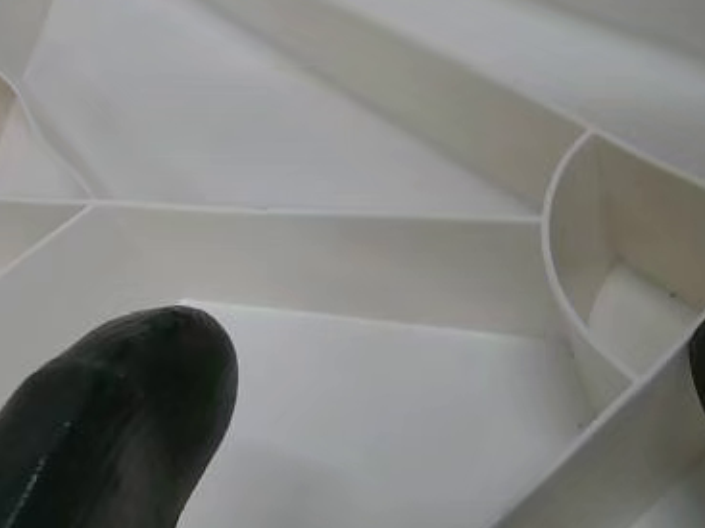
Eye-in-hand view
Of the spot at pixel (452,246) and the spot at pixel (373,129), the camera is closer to the spot at pixel (452,246).
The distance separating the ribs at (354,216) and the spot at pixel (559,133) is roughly 3.8 cm.
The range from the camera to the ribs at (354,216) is 13.6 cm.
